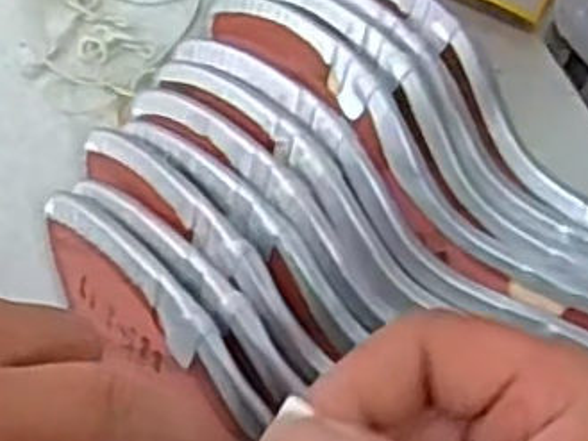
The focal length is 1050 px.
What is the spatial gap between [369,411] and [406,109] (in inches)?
5.94

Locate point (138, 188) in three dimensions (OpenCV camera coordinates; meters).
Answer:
(-0.057, -0.012, 0.388)

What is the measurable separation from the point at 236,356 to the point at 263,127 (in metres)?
0.084

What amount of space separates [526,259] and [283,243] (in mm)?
90

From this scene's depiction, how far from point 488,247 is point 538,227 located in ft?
0.074

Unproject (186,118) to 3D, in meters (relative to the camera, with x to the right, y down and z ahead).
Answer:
(-0.040, -0.039, 0.395)

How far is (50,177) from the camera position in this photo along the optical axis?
441mm

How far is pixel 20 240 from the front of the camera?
0.439 metres

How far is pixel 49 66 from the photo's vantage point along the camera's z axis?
0.447 m

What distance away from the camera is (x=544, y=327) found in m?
0.379

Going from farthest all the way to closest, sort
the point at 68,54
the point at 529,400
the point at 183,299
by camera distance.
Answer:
the point at 68,54 > the point at 183,299 > the point at 529,400

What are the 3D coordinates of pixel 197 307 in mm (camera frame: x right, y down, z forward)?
(-32, 29, 356)

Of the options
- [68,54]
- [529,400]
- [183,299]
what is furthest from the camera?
[68,54]

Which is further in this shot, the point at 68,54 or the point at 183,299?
the point at 68,54

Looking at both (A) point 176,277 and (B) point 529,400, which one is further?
(A) point 176,277

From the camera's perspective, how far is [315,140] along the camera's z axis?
374 millimetres

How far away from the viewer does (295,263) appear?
36.5 centimetres

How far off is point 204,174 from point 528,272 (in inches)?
4.84

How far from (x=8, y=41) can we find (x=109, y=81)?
0.048m

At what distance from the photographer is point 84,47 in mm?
446

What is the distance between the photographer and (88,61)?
0.446 meters

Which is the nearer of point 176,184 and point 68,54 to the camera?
point 176,184

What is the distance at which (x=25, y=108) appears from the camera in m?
0.446
